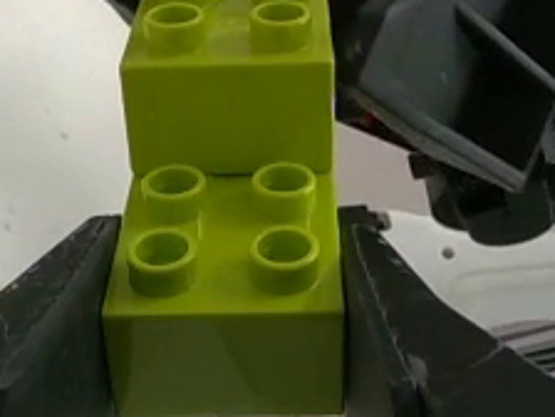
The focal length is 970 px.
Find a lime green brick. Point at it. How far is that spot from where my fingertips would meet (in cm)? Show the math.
Where the fingertips would meet: pixel (244, 241), depth ≈ 14.9 cm
Lime green brick: pixel (224, 294), depth ≈ 13.0 cm
Ahead = object depth - fingertip depth = 13.0 - 14.9 = -1.9 cm
Right of the fingertips ≈ -0.2 cm
Down from the fingertips ≈ 0.5 cm
Straight-line distance = √(ahead² + right² + down²) = √((-1.9)² + (-0.2)² + 0.5²) = 2.0 cm
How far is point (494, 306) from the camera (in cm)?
48.9
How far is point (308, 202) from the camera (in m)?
0.14
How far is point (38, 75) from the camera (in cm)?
54.6
